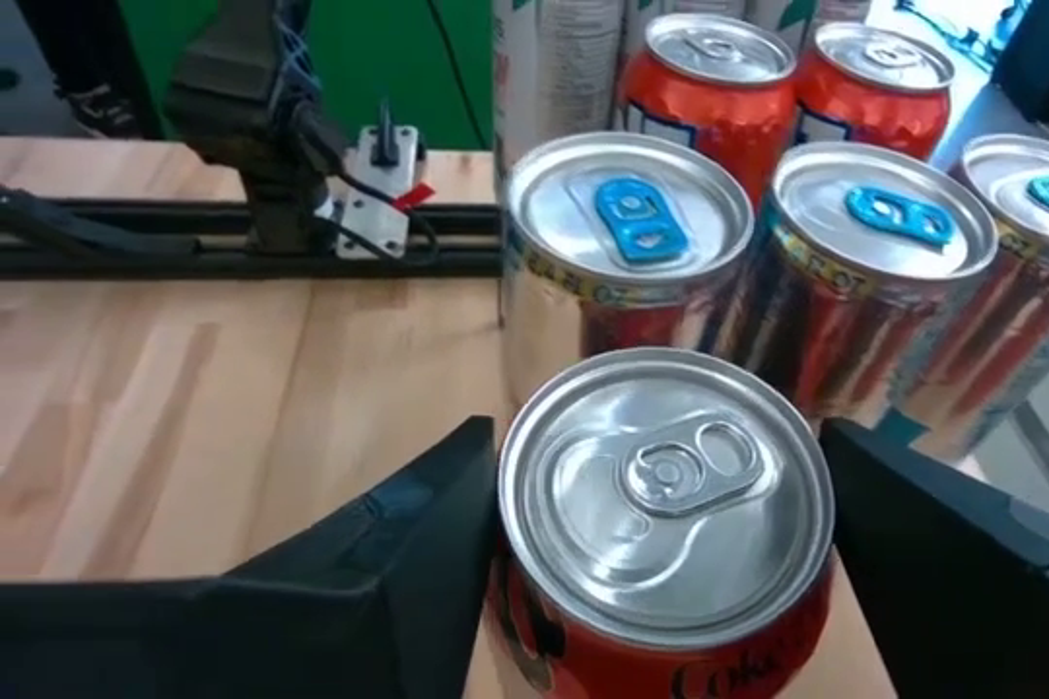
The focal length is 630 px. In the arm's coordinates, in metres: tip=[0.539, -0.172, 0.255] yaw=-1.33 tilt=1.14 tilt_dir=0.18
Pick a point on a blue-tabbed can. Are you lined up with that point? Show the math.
Blue-tabbed can: pixel (626, 222)
Where the gripper would land if lowered straight down: (678, 448)
Gap right in the image ≈ -0.011 m
Gap up in the image ≈ 0.042 m
Image right, in the arm's axes = (cos(yaw), sin(yaw)) = (cos(-1.33), sin(-1.33)) = (0.238, -0.971)
Image up, in the arm's axes = (-sin(yaw), cos(yaw)) = (0.971, 0.238)
Move = gap right · image right + gap up · image up = -0.011 · (0.238, -0.971) + 0.042 · (0.971, 0.238) = (0.038, 0.021) m
New position = tip + move = (0.539, -0.172) + (0.038, 0.021) = (0.577, -0.151) m
Distance to move = √(0.038² + 0.021²) = 0.043 m
Lined up (within 0.02 m)? 0.043 ≥ 0.02, so no
